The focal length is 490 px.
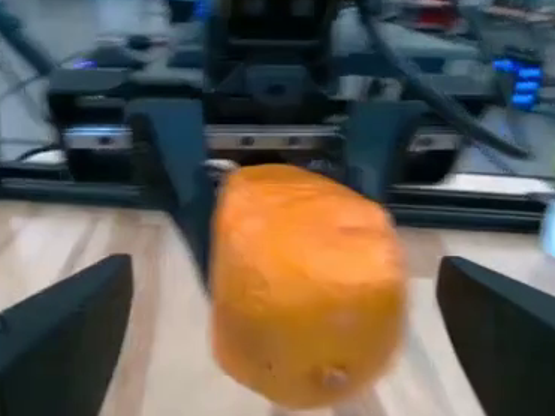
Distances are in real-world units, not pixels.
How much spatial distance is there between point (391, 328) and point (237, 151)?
123 mm

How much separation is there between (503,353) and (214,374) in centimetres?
29.4

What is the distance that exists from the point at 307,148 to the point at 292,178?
0.078m

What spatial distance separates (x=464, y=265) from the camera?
10.3 centimetres

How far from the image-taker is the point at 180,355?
1.200 feet

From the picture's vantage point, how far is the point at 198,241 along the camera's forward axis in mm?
160

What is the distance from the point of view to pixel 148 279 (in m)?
0.443

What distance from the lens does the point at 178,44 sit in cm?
101.8

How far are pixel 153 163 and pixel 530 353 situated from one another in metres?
0.150

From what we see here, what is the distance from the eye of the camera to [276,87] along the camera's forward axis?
0.201 meters

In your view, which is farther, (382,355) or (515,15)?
(515,15)

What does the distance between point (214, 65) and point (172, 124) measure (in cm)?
4.0

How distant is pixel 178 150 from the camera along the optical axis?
0.175 metres

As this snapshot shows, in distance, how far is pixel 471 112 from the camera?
21.3cm

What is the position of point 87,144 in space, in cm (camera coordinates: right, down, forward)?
(-8.5, -2.8, 21.2)

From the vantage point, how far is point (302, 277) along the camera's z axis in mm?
104

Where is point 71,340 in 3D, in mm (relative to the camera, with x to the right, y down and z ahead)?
(-33, 21, 76)

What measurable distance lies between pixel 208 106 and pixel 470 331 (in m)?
0.140

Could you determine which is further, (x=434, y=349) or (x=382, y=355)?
(x=434, y=349)

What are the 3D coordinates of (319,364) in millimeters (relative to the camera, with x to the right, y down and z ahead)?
(9, 33, 106)

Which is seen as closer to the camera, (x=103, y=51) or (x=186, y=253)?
(x=186, y=253)

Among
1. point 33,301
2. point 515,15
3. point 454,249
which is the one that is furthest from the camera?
point 515,15

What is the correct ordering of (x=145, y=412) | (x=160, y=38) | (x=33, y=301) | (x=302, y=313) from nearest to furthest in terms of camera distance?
(x=33, y=301) → (x=302, y=313) → (x=145, y=412) → (x=160, y=38)
